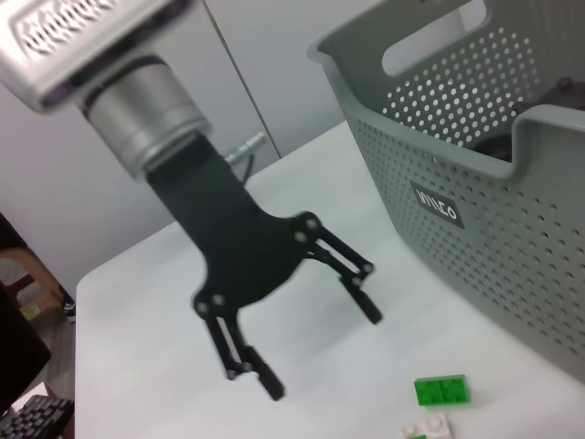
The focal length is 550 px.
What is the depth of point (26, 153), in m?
0.766
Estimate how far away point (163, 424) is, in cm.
46.2
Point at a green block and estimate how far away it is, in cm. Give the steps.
Location: (441, 390)
Edges: (416, 393), (468, 389)
Size in pixels = sqrt((468 - 416)^2 + (393 - 389)^2) = 52 px
Real size: about 3.4 cm
Depth = focal length * real size / size in pixels = 550 * 3.4 / 52 = 36.0 cm
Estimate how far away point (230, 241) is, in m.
0.329
